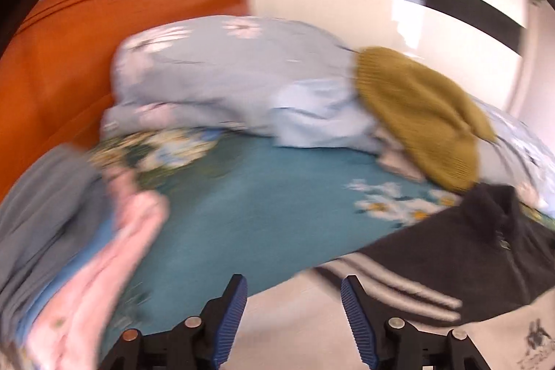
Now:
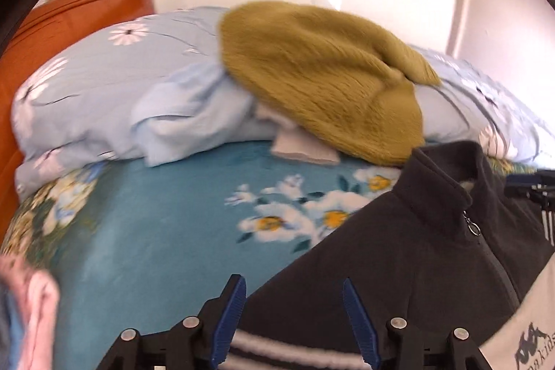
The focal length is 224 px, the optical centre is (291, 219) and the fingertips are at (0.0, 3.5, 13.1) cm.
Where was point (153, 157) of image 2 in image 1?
[286, 139]
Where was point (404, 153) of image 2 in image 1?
[465, 186]
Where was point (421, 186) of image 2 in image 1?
[477, 206]
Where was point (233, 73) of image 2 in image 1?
[363, 98]
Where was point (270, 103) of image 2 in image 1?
[386, 128]
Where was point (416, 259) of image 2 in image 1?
[468, 248]
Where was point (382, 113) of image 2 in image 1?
[454, 154]
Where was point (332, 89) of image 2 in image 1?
[427, 130]
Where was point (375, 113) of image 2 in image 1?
[450, 154]
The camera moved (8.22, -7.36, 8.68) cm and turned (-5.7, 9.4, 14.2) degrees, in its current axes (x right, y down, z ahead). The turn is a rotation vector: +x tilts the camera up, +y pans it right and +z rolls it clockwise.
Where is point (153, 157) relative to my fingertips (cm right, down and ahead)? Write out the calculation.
In image 1: (286, 139)
Lens distortion: too large to triangulate
Depth ≈ 26.1 cm
Right of the camera ≈ -19.4 cm
Down from the camera ≈ -8.7 cm
Offset = (right, down, depth) - fingertips = (-19.4, -8.7, 26.1) - (0.0, 3.5, 13.1) = (-19.4, -12.2, 13.0) cm
Between the fingers? no
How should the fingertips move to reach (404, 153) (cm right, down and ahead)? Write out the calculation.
In image 1: (465, 186)
Lens distortion: too large to triangulate
Depth ≈ 25.2 cm
Right of the camera ≈ 14.4 cm
Down from the camera ≈ -8.4 cm
Offset = (right, down, depth) - fingertips = (14.4, -8.4, 25.2) - (0.0, 3.5, 13.1) = (14.4, -11.9, 12.1) cm
Between the fingers? no
